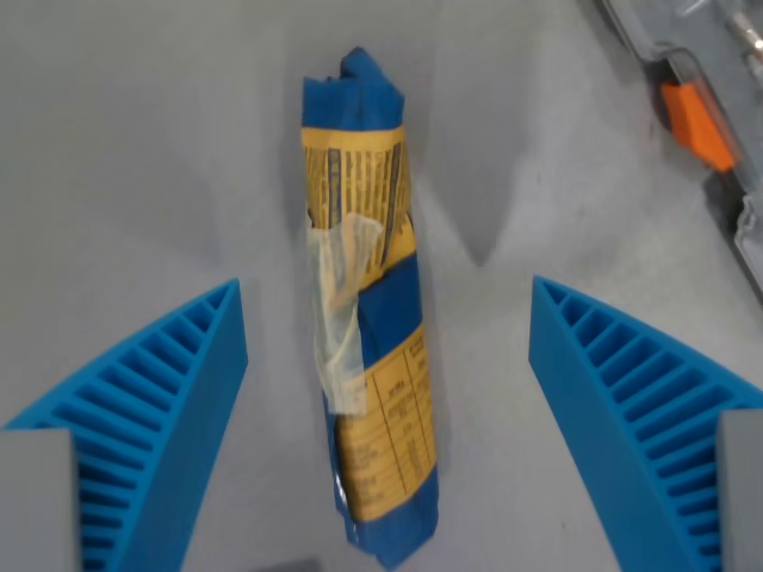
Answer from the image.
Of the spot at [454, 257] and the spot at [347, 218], the spot at [454, 257] is lower.
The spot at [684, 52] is 1.9 centimetres above the work surface.
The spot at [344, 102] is 3.3 centimetres above the work surface.
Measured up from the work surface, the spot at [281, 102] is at 0.0 centimetres.
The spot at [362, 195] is 3.6 centimetres above the work surface.
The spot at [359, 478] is 3.6 centimetres above the work surface.
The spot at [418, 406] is 2.0 centimetres above the work surface.
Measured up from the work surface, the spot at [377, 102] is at 3.4 centimetres.
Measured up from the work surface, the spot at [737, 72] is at 2.1 centimetres.
